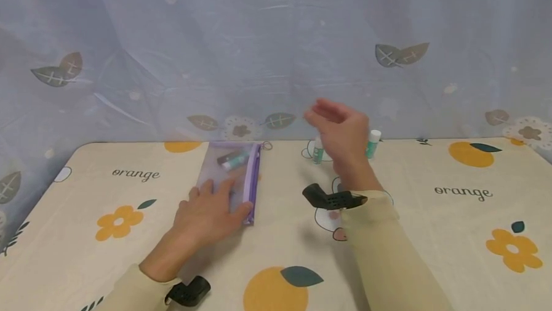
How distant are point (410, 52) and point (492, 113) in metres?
0.290

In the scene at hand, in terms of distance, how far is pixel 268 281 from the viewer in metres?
0.437

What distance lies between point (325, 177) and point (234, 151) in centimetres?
19.2

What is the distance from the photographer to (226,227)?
0.411m

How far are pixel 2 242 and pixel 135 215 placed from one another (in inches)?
9.19

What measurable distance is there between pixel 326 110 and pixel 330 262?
10.21 inches

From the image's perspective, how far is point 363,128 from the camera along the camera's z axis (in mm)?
447

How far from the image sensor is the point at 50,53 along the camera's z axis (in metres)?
0.462

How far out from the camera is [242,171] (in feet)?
1.937

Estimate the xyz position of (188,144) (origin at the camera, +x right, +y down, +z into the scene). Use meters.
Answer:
(-0.200, -0.026, 0.659)

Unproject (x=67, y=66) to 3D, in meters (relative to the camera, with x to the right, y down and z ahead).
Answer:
(-0.380, -0.179, 0.492)

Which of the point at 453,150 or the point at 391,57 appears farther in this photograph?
the point at 453,150

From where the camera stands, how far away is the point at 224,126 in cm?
64.9

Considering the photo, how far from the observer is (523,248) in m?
0.511

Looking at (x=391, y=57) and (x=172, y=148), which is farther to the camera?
(x=172, y=148)

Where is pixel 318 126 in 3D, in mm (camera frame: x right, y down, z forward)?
(64, -50, 456)

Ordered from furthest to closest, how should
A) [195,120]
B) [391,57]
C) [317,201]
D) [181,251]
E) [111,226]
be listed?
[195,120]
[391,57]
[111,226]
[317,201]
[181,251]

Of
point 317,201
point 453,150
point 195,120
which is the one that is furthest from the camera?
point 453,150

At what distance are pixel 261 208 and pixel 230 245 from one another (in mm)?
93

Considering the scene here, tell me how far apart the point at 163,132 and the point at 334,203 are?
0.432 metres

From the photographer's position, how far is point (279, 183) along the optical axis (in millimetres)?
580

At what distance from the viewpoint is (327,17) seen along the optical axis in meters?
0.485

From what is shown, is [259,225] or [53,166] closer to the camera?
[259,225]
